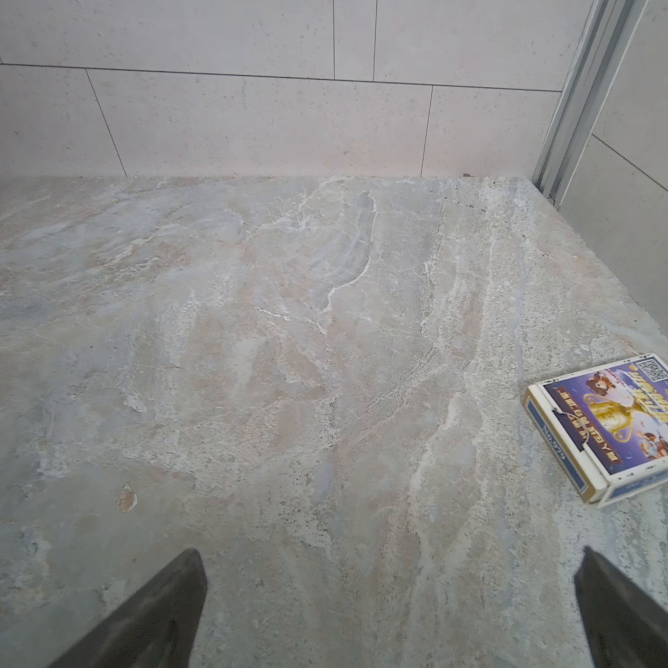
Is the playing-card box seen at (627, 429) located at the right of the gripper, in this picture? Yes or no?
Answer: Yes
what's the forward distance to the playing-card box seen at (627, 429) from the fingertips along the approach axis
Answer: Approximately 3.7 inches
